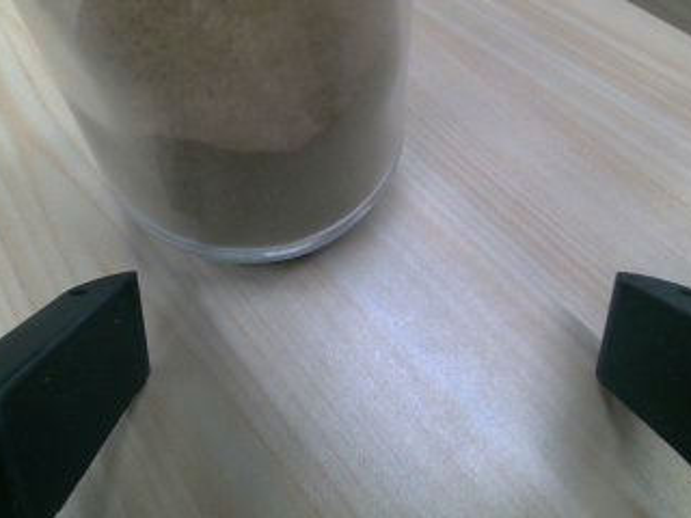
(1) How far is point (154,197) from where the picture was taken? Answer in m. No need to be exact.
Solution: 0.11 m
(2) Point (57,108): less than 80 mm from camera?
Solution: no
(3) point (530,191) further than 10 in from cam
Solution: no
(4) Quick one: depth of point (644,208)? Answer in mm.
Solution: 143 mm
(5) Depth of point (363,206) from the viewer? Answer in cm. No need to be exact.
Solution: 13 cm
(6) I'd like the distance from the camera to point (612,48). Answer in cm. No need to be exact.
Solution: 18 cm
